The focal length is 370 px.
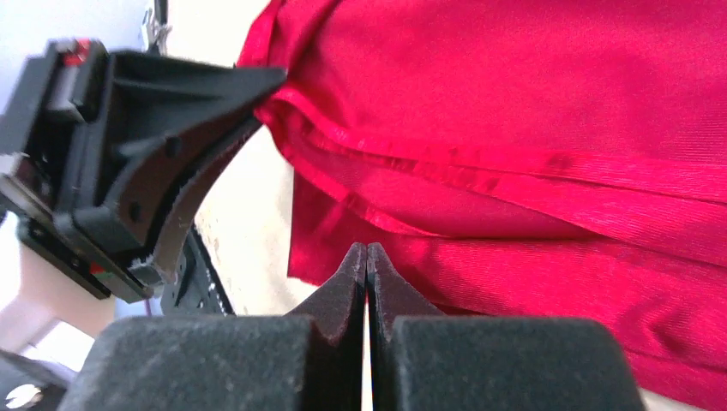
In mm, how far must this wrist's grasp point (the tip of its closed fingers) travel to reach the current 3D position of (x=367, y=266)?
34

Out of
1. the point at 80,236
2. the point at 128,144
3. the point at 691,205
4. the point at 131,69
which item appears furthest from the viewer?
the point at 131,69

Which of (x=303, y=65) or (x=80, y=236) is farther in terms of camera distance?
(x=303, y=65)

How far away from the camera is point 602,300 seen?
110 mm

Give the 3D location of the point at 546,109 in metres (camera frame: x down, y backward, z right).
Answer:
(-0.034, -0.123, 0.058)

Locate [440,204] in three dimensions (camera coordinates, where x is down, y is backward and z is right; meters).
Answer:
(-0.003, -0.144, 0.027)

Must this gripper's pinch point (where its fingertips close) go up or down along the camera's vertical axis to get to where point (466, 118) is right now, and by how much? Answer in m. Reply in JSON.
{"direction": "up", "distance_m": 0.051}

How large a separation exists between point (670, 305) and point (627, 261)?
0.59 inches

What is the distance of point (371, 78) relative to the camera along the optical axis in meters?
0.173

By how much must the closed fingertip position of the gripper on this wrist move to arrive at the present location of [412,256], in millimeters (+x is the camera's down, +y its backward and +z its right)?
(4, -9, 20)

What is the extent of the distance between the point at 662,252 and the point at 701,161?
2.5 cm

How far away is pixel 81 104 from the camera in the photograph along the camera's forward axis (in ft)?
0.450

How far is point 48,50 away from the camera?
0.150 metres

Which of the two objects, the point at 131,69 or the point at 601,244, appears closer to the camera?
the point at 601,244

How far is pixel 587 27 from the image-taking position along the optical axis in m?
0.113

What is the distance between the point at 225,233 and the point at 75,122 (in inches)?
7.36

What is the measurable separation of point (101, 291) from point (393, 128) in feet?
0.450

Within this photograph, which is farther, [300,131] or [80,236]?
[300,131]

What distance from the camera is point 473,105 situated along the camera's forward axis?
0.140 meters

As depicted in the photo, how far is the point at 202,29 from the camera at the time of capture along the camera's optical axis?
0.351 m

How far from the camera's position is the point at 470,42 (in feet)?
0.462

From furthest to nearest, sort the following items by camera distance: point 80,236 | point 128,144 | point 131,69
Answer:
point 131,69 → point 128,144 → point 80,236

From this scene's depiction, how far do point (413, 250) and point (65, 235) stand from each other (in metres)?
0.124

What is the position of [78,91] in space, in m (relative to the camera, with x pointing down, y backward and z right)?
(-0.046, -0.140, -0.111)

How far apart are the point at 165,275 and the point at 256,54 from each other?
4.93 inches

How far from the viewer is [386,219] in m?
0.164

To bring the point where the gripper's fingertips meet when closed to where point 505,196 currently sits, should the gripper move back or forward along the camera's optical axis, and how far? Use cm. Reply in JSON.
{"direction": "back", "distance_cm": 2.3}
